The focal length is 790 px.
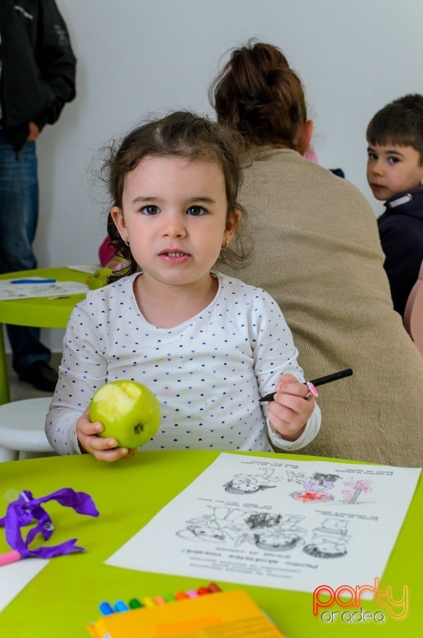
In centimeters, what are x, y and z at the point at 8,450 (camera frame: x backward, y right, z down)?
(-188, -49, 32)

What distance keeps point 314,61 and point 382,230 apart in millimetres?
2072

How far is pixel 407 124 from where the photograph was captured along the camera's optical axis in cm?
306

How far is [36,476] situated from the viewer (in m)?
0.96

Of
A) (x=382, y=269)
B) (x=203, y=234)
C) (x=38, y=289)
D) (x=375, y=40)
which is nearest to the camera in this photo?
(x=203, y=234)

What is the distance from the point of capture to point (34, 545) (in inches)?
30.3

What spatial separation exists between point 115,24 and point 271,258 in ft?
10.4

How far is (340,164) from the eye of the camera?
4.55 meters

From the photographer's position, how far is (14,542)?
75cm

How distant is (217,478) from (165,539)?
18 cm

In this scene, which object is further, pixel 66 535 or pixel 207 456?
pixel 207 456

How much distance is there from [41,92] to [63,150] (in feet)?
2.11

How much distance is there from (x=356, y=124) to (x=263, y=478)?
3.85 meters

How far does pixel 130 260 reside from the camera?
1629 mm

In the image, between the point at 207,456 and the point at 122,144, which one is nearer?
the point at 207,456

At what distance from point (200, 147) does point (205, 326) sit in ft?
0.99

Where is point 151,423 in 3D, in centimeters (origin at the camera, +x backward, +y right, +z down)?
(-104, -8, 14)

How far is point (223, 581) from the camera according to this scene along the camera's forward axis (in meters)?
0.69

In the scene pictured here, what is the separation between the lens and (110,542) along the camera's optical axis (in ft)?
2.54

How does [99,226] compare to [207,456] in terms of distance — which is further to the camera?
[99,226]

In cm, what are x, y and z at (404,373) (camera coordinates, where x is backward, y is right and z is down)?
(-170, 42, 12)

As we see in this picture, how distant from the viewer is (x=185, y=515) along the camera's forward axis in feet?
2.72

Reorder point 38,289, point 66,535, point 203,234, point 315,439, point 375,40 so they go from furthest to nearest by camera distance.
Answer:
1. point 375,40
2. point 38,289
3. point 315,439
4. point 203,234
5. point 66,535
